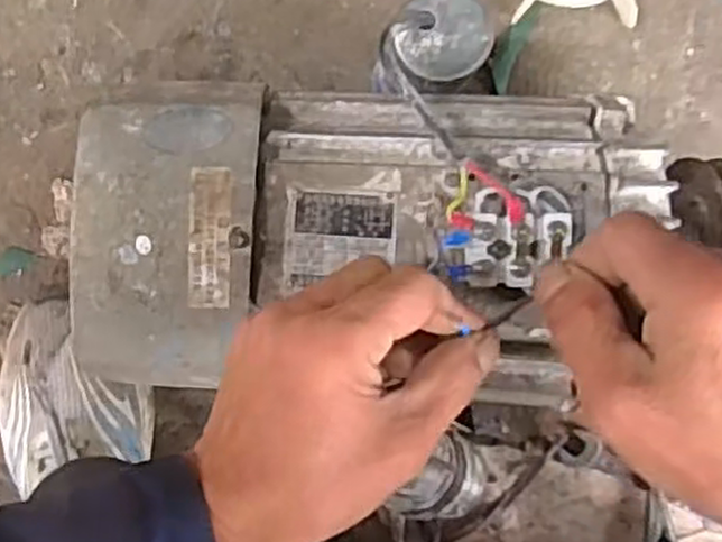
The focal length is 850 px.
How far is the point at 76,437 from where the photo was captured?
512 millimetres

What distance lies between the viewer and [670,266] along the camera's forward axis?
0.333 m

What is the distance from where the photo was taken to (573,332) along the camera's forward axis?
347mm

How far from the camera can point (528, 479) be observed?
1.970 feet

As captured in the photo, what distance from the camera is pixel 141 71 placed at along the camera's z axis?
578 mm

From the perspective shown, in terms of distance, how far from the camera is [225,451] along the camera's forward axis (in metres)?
0.332

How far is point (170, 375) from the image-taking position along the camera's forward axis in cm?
42.8

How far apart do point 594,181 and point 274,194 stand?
5.76 inches

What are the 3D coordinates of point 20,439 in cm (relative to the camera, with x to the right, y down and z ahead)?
(-22.6, 11.3, 53.1)

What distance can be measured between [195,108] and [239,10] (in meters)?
0.191

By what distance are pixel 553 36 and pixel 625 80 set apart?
5.3 cm

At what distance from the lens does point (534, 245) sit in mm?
408

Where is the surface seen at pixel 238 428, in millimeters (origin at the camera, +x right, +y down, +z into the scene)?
(-50, 62, 332)

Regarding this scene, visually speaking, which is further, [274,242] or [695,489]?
[274,242]

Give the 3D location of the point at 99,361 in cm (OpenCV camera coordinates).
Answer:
(-13.7, 4.8, 42.6)

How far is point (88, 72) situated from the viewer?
573 mm

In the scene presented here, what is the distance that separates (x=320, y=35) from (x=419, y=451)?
34.3 cm

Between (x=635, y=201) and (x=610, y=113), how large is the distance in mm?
49

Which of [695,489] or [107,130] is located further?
[107,130]

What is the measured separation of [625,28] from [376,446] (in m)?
0.387
